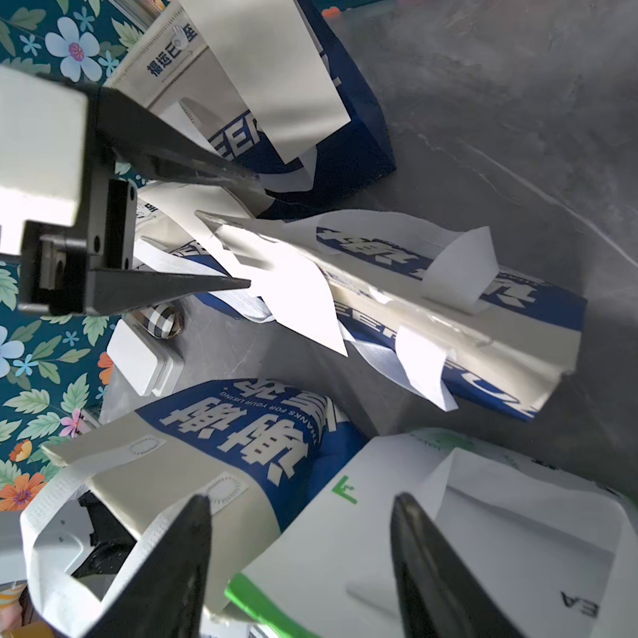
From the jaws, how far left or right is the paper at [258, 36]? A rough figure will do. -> Left by 0.03 m.
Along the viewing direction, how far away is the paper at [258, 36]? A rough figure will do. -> Around 0.27 m.
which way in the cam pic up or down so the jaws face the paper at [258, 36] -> Up.
